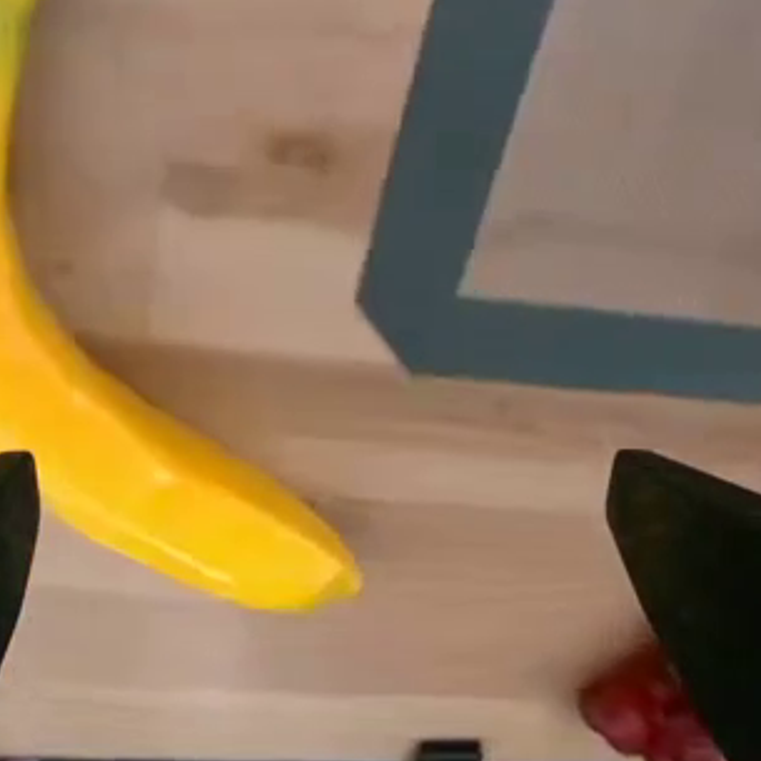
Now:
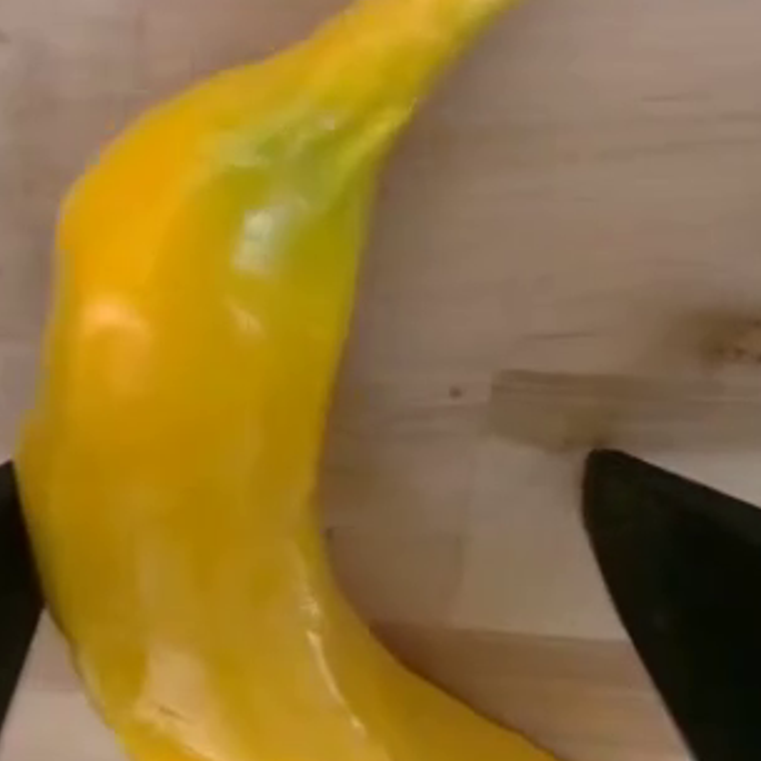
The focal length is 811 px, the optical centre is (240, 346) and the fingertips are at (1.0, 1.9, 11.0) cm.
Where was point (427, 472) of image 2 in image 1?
[129, 225]
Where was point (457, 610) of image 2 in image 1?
[153, 325]
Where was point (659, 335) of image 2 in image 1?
[251, 144]
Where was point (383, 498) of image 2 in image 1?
[103, 243]
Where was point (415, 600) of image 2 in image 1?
[127, 318]
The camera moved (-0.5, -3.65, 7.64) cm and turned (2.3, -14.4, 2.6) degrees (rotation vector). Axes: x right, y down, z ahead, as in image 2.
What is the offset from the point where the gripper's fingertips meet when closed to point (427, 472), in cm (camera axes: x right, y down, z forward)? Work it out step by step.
Match in image 1: (129, 225)
Lens distortion: small
Without the rotation = (129, 225) rotated by (-2.3, 14.4, -2.6) degrees = (329, 259)
Shift in y = 259 - 472 = -213 px
Pixels from centre = 259 - 346 = -87 px
Depth = (focal length * move down - pixels from centre * move ahead) / shift = (811 * (-3.65) - (-87) * 7.64) / (-213) = (-2960.15 - (-664.68)) / (-213) = -2295.47 / (-213) = 10.8 cm
Right of the camera = (x - centre x) * depth / focal length = (427 - 240) * 10.8 / 811 = 2.5 cm
Down from the camera = (y - centre y) * depth / focal length = (472 - 346) * 10.8 / 811 = 1.7 cm
From the fingertips = (right, down, depth) - fingertips = (2.5, 1.7, 10.8) - (1.0, 1.9, 11.0) = (1.5, -0.2, -0.2) cm
If I closed now, would that point be between the fingertips? yes
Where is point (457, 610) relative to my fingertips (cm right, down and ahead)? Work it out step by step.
Match in image 1: (153, 325)
Lens distortion: small
Without the rotation = (153, 325) rotated by (-2.3, 14.4, -2.6) degrees = (358, 357)
Shift in y = 357 - 610 = -253 px
Pixels from centre = 357 - 346 = 11 px
Depth = (focal length * move down - pixels from centre * move ahead) / shift = (811 * (-3.65) - 11 * 7.64) / (-253) = (-2960.15 - 84.04) / (-253) = -3044.19 / (-253) = 12.0 cm
Right of the camera = (x - centre x) * depth / focal length = (457 - 240) * 12.0 / 811 = 3.2 cm
Down from the camera = (y - centre y) * depth / focal length = (610 - 346) * 12.0 / 811 = 3.9 cm
From the fingertips = (right, down, depth) - fingertips = (3.2, 3.9, 12.0) - (1.0, 1.9, 11.0) = (2.2, 2.0, 1.0) cm
If I closed now, would that point be between the fingertips? no
